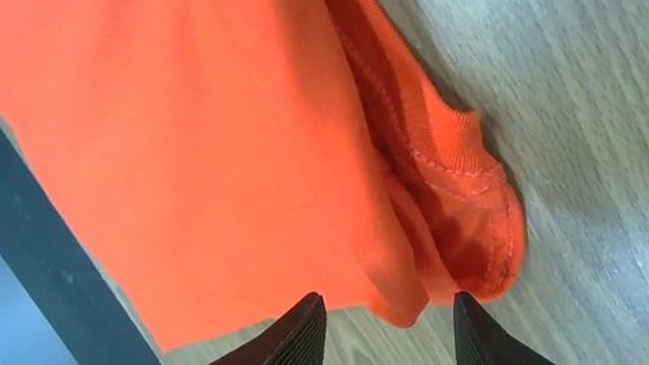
the orange cloth @ (223, 115) fingertip range	101 mm
